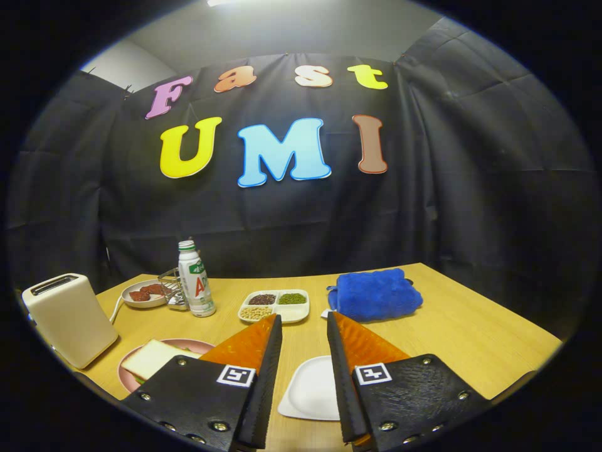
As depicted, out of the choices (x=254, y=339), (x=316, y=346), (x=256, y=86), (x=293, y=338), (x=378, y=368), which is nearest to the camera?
(x=378, y=368)

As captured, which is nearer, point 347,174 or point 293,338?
point 293,338

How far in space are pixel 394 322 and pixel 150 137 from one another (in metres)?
1.332

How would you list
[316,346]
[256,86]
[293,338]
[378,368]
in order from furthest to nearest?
[256,86], [293,338], [316,346], [378,368]

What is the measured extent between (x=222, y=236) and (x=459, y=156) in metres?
1.080

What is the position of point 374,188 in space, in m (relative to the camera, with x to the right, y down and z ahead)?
(0.314, -0.189, 0.828)

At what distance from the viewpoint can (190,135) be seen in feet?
2.588

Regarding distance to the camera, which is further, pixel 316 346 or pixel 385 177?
pixel 385 177

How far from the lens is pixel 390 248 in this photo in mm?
837

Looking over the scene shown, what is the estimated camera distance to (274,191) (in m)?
0.800

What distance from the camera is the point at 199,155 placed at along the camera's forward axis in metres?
0.791

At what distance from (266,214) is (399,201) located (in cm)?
58.2

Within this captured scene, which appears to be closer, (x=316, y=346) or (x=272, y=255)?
(x=316, y=346)

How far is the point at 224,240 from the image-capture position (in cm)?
79.1

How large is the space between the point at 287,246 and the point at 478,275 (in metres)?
0.797

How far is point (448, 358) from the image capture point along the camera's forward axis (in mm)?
193

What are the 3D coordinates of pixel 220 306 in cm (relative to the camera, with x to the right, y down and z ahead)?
(-21.4, 24.0, 47.3)

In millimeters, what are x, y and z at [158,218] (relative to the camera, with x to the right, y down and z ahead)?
(-654, -49, 779)

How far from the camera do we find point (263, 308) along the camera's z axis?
1.416ft

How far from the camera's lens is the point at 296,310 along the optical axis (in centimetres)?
42.5

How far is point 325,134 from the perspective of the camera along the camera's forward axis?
0.812 metres

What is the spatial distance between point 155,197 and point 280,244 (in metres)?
0.644

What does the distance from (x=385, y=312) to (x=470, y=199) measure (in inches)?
25.94
